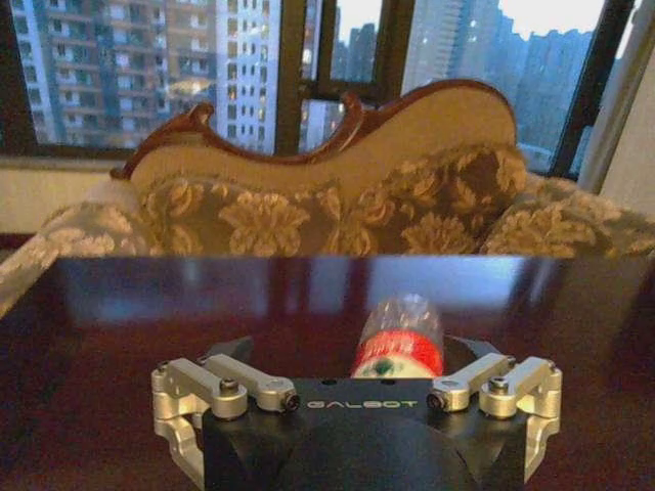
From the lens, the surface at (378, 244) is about 1.38 metres away.
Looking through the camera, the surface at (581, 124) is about 2.56 metres away.
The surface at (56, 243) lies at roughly 0.90 metres from the camera.
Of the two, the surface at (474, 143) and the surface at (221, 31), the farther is the surface at (221, 31).
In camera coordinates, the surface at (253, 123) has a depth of 2.06 metres.
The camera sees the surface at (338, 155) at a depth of 1.52 metres.
